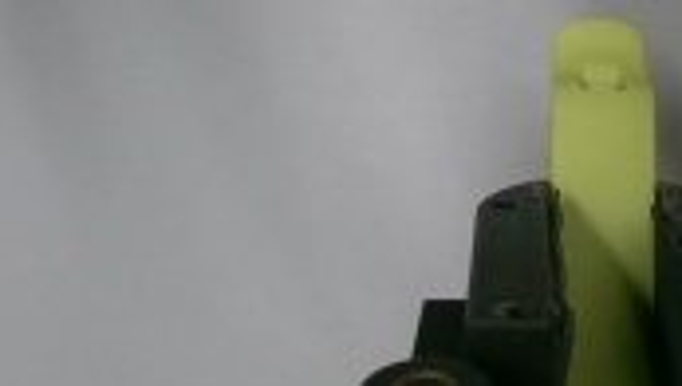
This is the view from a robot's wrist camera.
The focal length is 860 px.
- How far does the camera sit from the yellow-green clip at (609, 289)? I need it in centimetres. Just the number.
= 8.6
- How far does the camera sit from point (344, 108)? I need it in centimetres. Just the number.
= 14.9
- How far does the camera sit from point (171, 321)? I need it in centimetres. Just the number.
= 14.6
